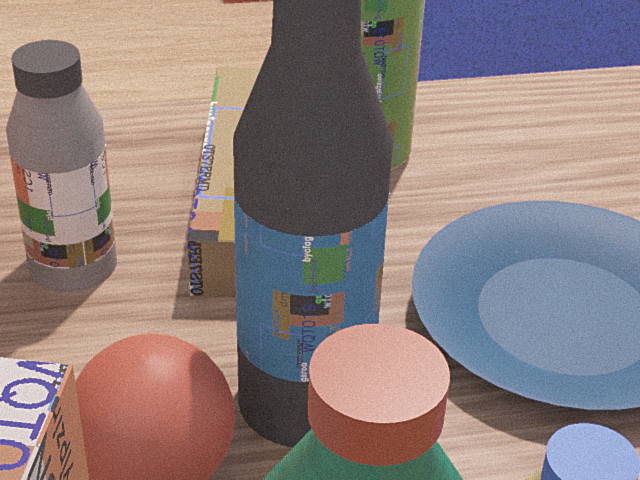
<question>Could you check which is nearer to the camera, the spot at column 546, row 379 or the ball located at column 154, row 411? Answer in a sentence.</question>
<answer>The ball located at column 154, row 411 is in front.</answer>
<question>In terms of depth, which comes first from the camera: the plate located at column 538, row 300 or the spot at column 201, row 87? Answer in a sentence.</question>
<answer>The plate located at column 538, row 300 is nearer.</answer>
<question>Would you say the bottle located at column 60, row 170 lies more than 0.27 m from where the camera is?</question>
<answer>yes</answer>
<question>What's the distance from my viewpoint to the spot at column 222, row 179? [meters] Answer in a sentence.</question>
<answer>It's 0.592 m away.</answer>
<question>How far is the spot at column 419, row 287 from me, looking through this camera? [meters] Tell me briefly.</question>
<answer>Looks like 0.560 m.</answer>
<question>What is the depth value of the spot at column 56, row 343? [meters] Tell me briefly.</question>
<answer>Estimated at 0.545 m.</answer>
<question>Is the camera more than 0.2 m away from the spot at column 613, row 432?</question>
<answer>yes</answer>
